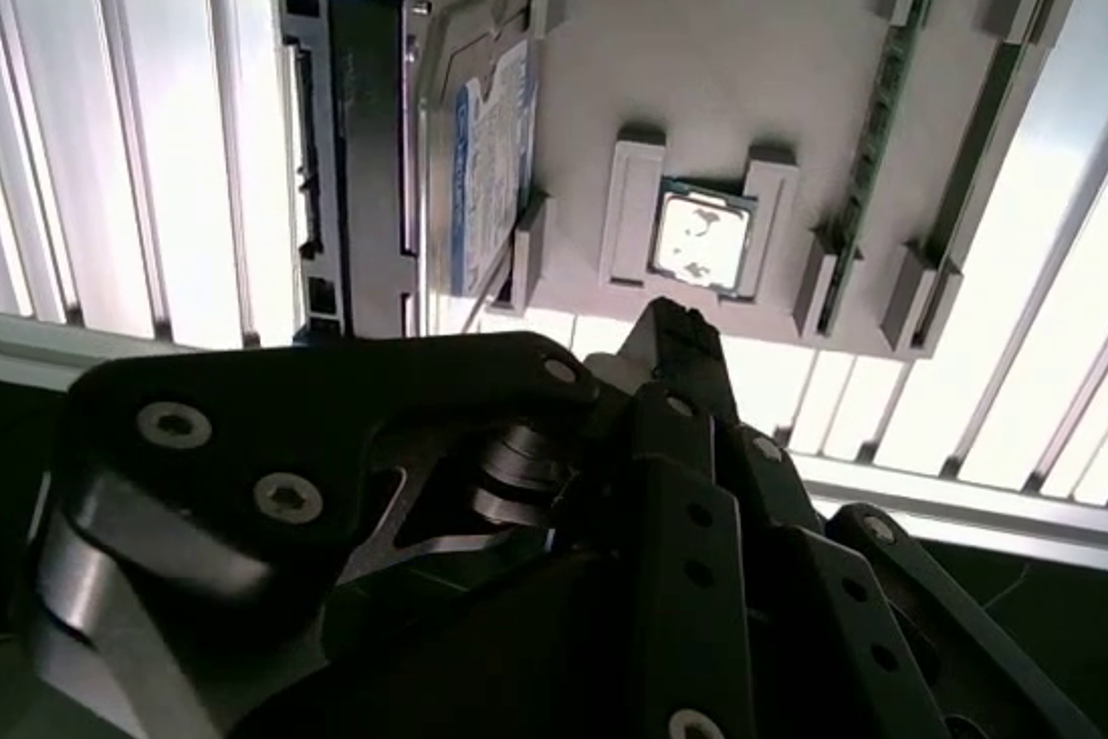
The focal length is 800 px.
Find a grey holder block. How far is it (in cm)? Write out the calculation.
Pixel: (640, 152)
Edges: (623, 282), (642, 134)
Apparent size = √((642 − 623)² + (282 − 134)²) = 149 px
Actual size ≈ 5.5 cm
Depth = focal length × actual size / apparent size = 800 × 5.5 / 149 = 29.5 cm
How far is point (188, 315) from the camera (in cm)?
34.7
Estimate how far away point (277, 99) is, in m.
0.295
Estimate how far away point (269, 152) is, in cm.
30.6
